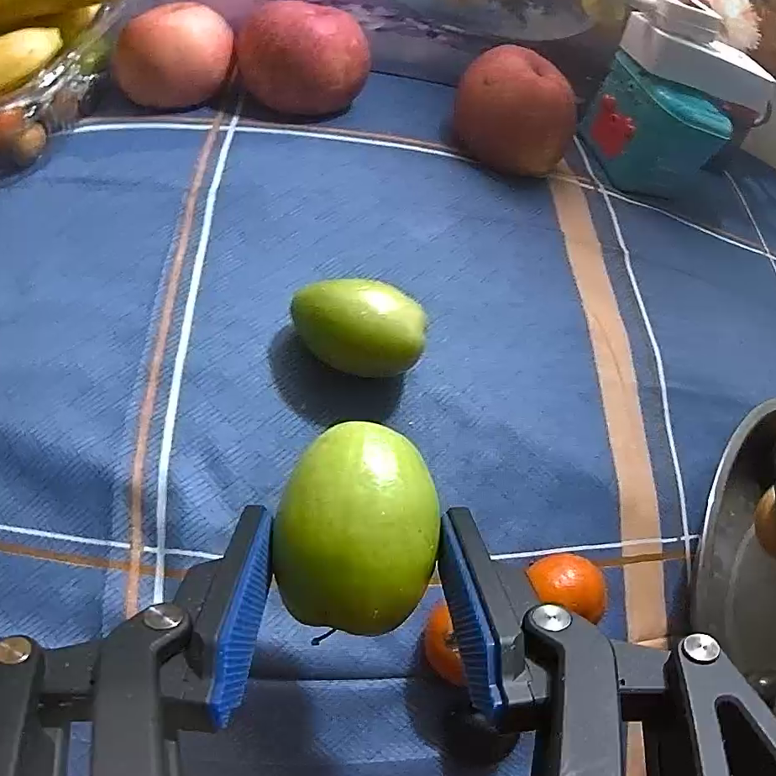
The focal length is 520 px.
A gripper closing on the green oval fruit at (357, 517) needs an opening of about 3.6 cm.
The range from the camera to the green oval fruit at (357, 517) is 10.2 cm.
